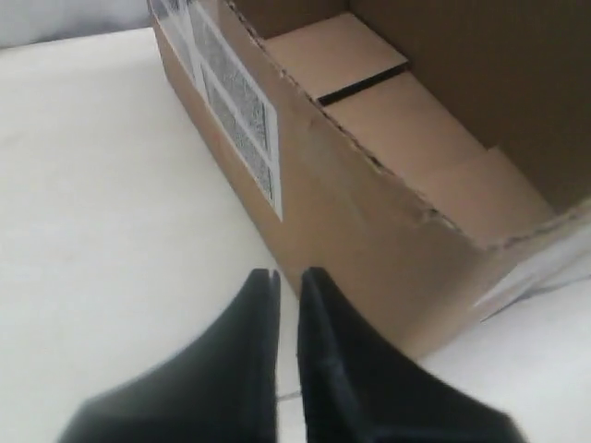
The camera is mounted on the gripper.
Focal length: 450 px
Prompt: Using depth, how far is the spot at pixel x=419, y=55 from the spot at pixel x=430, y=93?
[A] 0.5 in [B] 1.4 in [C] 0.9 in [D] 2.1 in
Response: [B]

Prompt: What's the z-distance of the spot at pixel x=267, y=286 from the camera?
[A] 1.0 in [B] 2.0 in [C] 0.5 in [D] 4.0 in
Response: [D]

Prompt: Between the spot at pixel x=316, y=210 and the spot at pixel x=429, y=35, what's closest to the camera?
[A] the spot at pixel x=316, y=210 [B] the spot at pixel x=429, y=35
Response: [A]

